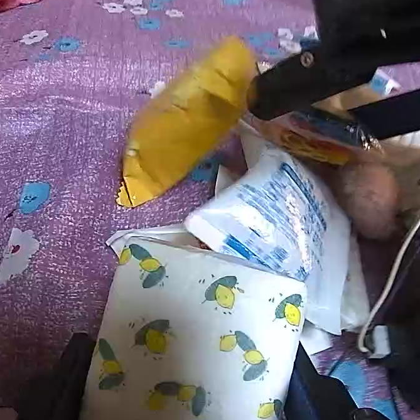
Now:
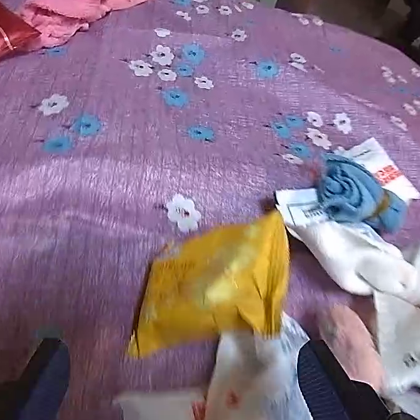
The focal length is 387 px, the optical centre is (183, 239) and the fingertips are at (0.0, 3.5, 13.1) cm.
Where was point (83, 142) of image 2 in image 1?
[64, 54]
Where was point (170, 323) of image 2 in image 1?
[158, 157]
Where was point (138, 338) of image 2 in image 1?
[127, 184]
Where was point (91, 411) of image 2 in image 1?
[84, 251]
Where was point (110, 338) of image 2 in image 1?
[100, 188]
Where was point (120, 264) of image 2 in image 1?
[107, 126]
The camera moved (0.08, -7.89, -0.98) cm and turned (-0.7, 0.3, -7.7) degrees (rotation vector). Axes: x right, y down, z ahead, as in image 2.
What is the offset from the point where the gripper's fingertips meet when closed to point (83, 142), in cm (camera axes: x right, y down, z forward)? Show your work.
Same point in image 1: (64, 54)
Lens distortion: too large to triangulate
Estimated depth ~ 25.3 cm
Right of the camera ~ -6.9 cm
Down from the camera ~ -6.7 cm
Offset = (right, down, depth) - fingertips = (-6.9, -6.7, 25.3) - (0.0, 3.5, 13.1) = (-6.9, -10.2, 12.2) cm
If I closed now, would that point be between the fingertips? no
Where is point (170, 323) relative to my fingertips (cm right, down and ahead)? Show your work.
Same point in image 1: (158, 157)
Lens distortion: small
Corrected for the turn = (158, 157) rotated by (0.7, -0.3, 7.7) degrees = (167, 149)
Disparity in y = 149 - 323 = -174 px
Pixels from centre = 149 - 239 = -90 px
Depth = (focal length * move down - pixels from centre * move ahead) / disparity = (387 * (-7.89) - (-90) * (-0.98)) / (-174) = (-3053.43 - 88.2) / (-174) = -3141.63 / (-174) = 18.1 cm
Right of the camera = (x - centre x) * depth / focal length = (170 - 183) * 18.1 / 387 = -0.6 cm
Down from the camera = (y - centre y) * depth / focal length = (323 - 239) * 18.1 / 387 = 3.9 cm
Offset = (right, down, depth) - fingertips = (-0.6, 3.9, 18.1) - (0.0, 3.5, 13.1) = (-0.6, 0.4, 5.0) cm
If I closed now, would that point be between the fingertips? no
